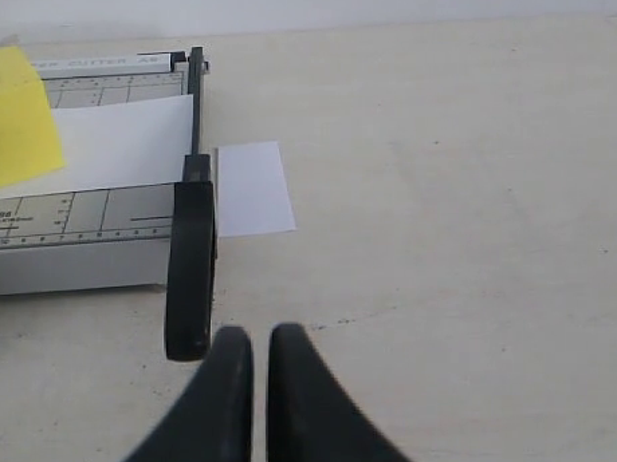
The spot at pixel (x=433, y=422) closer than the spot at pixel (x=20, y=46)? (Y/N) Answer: Y.
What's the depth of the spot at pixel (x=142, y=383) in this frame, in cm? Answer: 32.1
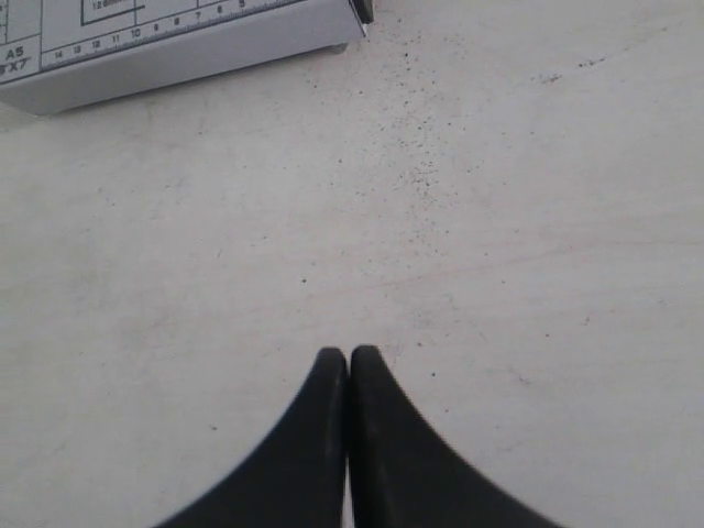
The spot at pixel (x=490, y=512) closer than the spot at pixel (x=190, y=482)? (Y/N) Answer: Y.
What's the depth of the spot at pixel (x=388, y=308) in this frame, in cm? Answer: 22.0
